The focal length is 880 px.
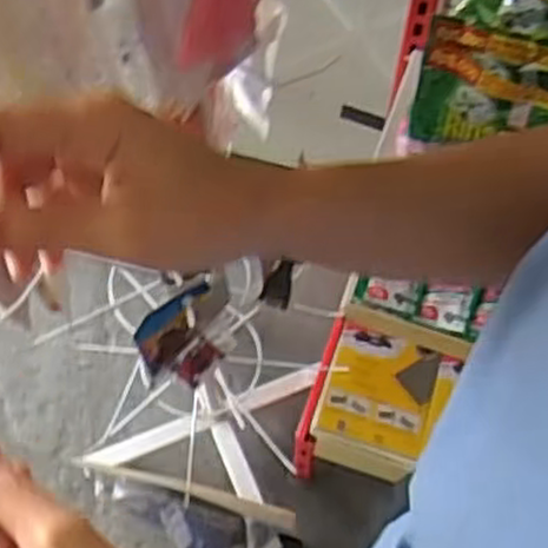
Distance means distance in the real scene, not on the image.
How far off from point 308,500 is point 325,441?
268mm

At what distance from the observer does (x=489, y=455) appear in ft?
1.205

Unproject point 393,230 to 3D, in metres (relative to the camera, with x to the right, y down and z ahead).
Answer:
(0.052, -0.019, 0.389)

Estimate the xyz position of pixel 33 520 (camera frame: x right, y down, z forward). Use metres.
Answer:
(-0.089, 0.091, 0.330)

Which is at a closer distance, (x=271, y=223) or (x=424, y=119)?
(x=271, y=223)

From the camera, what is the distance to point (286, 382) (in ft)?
4.723

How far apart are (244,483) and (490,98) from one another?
0.780 metres

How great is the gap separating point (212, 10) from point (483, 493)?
0.955ft

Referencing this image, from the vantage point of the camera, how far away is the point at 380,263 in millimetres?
411

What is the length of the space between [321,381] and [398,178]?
0.890m

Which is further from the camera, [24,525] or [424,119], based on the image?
[424,119]

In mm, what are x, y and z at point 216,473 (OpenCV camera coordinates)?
(-98, 333, 1497)

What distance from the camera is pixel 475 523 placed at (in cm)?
36.2

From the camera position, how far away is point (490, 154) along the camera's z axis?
421 millimetres

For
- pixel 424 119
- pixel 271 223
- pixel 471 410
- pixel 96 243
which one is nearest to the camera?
pixel 96 243

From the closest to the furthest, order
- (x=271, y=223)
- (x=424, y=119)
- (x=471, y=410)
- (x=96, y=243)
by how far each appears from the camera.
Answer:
1. (x=96, y=243)
2. (x=271, y=223)
3. (x=471, y=410)
4. (x=424, y=119)

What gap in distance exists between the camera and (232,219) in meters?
0.338

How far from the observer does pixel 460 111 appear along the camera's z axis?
2.796 ft

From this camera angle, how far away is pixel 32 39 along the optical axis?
0.494 m

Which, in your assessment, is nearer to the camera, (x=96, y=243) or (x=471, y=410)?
(x=96, y=243)

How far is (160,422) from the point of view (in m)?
1.416

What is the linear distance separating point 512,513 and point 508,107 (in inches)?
22.03

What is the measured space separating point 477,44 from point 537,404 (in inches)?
23.82
